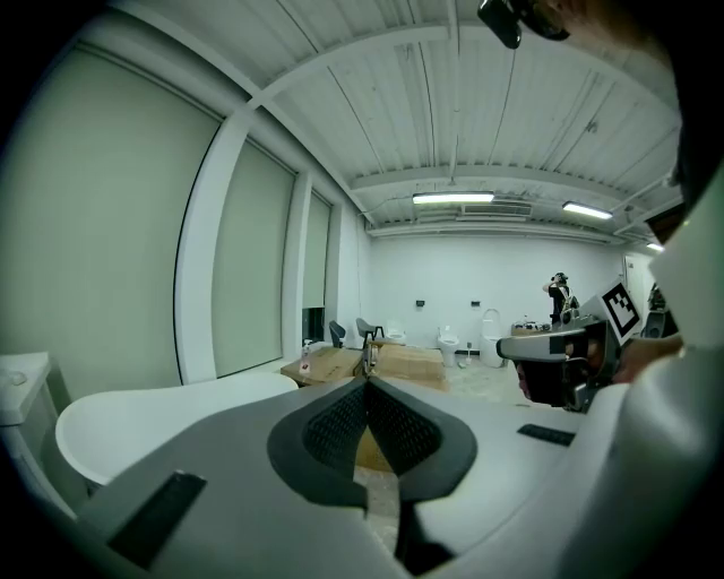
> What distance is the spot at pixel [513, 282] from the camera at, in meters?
roughly 2.895 m
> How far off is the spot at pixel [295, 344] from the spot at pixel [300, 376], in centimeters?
roughly 60.4 cm
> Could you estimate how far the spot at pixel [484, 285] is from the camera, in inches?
roughly 122.2 in
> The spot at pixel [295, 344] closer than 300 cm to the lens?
yes
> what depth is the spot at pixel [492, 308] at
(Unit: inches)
roughly 119.2 in
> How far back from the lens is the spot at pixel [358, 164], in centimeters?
roughly 204.4 cm
